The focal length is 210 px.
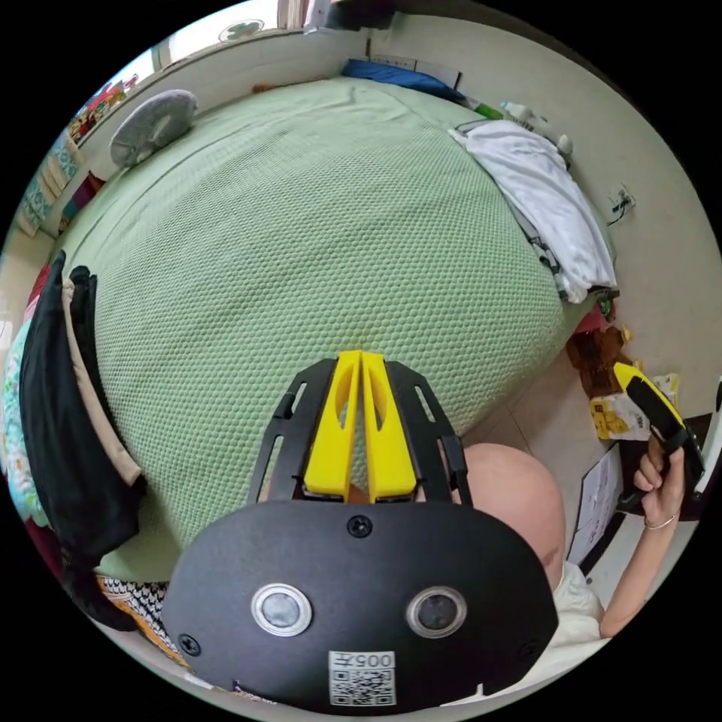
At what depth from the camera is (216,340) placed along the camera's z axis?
0.462 feet
